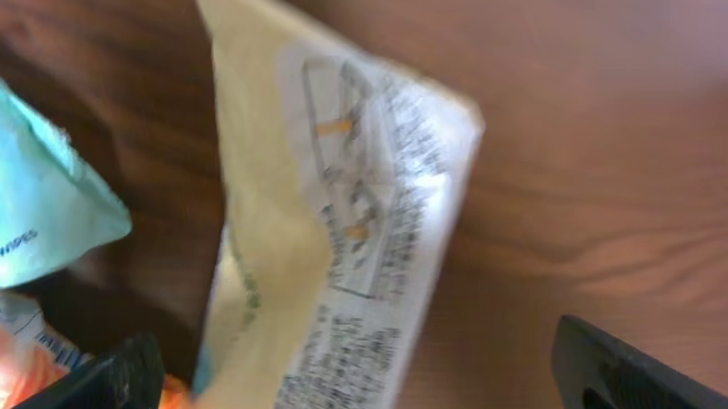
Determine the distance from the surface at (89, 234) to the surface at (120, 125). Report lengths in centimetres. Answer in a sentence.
A string stretched from the surface at (89, 234) to the surface at (120, 125) would measure 4.8 cm.
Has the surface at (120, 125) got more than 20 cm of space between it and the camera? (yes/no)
No
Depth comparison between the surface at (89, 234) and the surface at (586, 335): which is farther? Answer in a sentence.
For the surface at (89, 234) versus the surface at (586, 335), the deeper object is the surface at (89, 234).
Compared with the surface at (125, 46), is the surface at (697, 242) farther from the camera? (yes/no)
Yes
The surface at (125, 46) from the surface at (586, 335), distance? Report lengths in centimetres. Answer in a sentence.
The distance from the surface at (125, 46) to the surface at (586, 335) is 16.8 cm.
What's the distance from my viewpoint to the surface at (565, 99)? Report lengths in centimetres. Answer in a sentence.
Seen from the camera, the surface at (565, 99) lies at a depth of 28.0 cm.
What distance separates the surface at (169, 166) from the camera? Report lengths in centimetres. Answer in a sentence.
Along the camera's viewing axis, the surface at (169, 166) is 15.5 cm out.
